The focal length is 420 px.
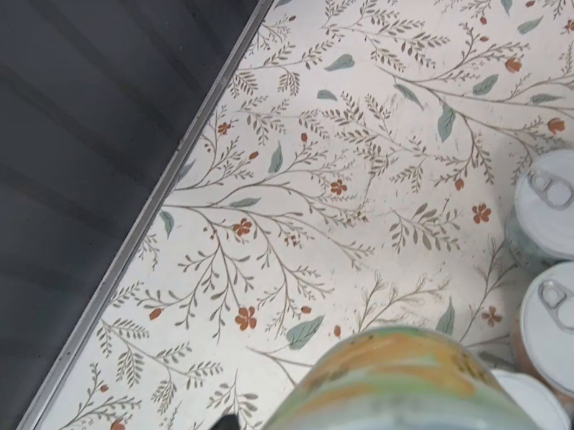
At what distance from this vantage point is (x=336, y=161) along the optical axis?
0.39 m

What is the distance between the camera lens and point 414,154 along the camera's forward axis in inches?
14.23

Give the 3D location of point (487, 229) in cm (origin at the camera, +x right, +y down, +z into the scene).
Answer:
(16.2, 1.2, 31.2)

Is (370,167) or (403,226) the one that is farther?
(370,167)

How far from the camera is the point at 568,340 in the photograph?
0.21 metres

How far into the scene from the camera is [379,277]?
33.3 cm

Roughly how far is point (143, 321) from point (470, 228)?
0.28 meters

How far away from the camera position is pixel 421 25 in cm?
41.1

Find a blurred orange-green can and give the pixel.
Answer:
(390, 373)

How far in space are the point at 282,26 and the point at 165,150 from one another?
18.0cm

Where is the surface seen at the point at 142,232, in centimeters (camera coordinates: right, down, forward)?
(-12.7, 1.4, 45.2)

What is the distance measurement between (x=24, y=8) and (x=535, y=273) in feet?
1.37

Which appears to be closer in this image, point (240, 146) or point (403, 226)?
point (403, 226)

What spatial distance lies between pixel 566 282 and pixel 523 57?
0.759ft

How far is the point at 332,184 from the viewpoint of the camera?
1.248 feet

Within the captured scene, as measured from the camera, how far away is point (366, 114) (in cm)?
39.5

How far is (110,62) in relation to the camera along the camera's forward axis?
0.43 metres

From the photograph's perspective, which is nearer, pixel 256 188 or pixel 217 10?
pixel 256 188
